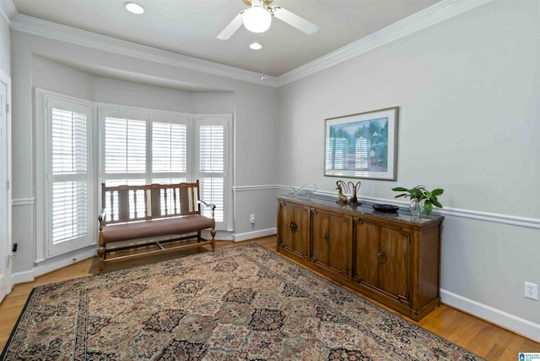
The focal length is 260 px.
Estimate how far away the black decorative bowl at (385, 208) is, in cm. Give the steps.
Edges: (372, 206), (399, 208)
Physical span ≈ 27.9 cm
Apparent span = √((399 - 372)² + (208 - 206)²) = 27 px
Depth = focal length × physical span / apparent span = 260 × 27.9 / 27 = 268.7 cm
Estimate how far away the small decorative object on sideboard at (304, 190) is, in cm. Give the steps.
Edges: (292, 189), (316, 189)
Physical span ≈ 36.4 cm
Apparent span = 316 - 292 = 24 px
Depth = focal length × physical span / apparent span = 260 × 36.4 / 24 = 394.3 cm
